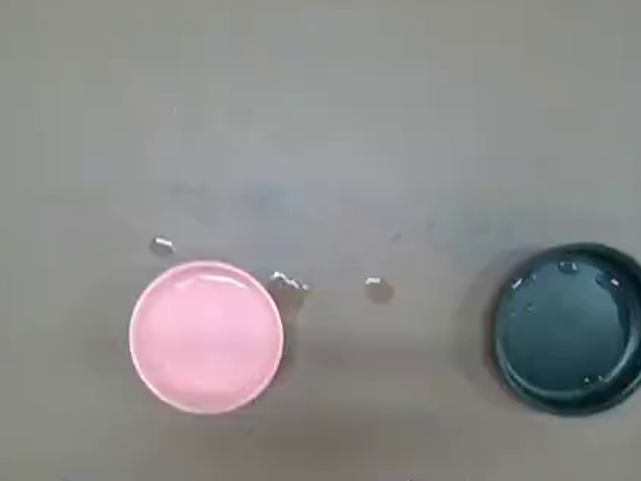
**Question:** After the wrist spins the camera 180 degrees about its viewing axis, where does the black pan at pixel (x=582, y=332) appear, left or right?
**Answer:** left

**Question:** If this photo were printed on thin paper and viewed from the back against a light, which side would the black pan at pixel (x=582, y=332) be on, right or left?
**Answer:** left

